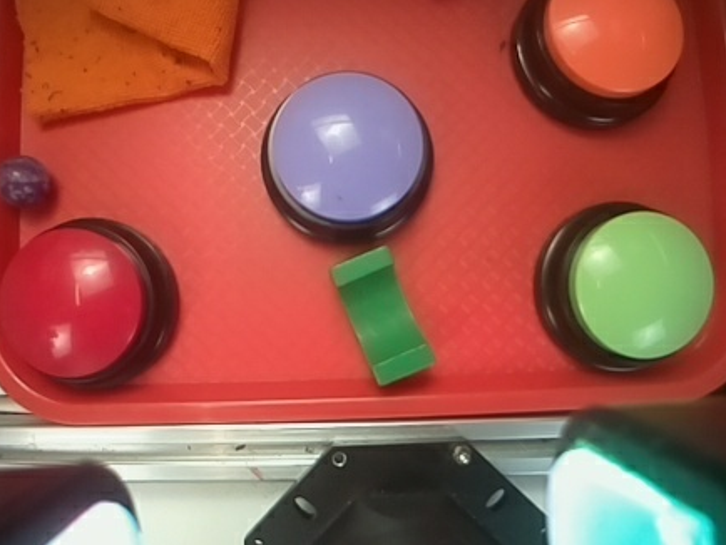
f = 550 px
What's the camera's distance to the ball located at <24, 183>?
About 26.8 cm.
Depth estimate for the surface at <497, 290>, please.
About 29.0 cm.
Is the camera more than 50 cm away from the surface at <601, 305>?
No.
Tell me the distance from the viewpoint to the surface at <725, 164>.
About 29.2 cm.
